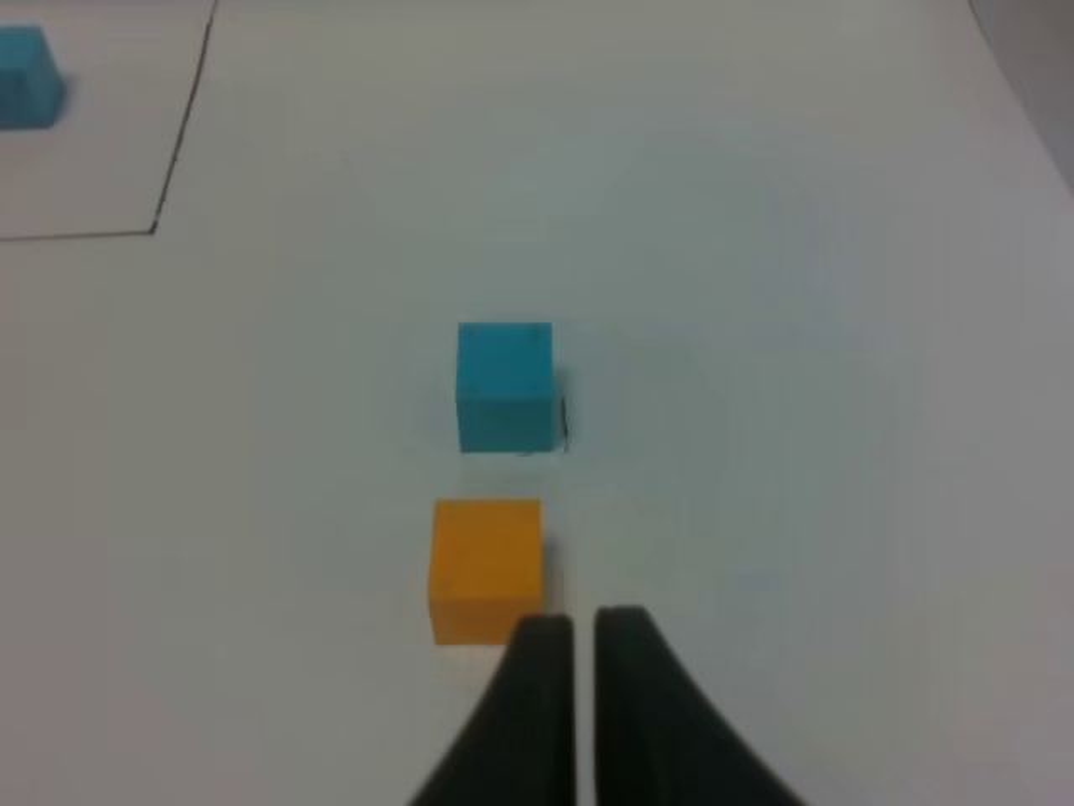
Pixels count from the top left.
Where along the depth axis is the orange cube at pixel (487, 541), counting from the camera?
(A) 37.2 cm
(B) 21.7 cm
(A) 37.2 cm
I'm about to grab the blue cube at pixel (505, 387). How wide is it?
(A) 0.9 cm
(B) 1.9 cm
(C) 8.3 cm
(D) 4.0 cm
(D) 4.0 cm
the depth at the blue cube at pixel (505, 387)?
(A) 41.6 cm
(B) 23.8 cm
(A) 41.6 cm
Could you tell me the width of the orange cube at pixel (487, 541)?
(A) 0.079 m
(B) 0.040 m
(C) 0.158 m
(B) 0.040 m
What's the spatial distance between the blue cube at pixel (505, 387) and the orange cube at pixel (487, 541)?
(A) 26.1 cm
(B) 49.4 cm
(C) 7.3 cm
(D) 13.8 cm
(C) 7.3 cm
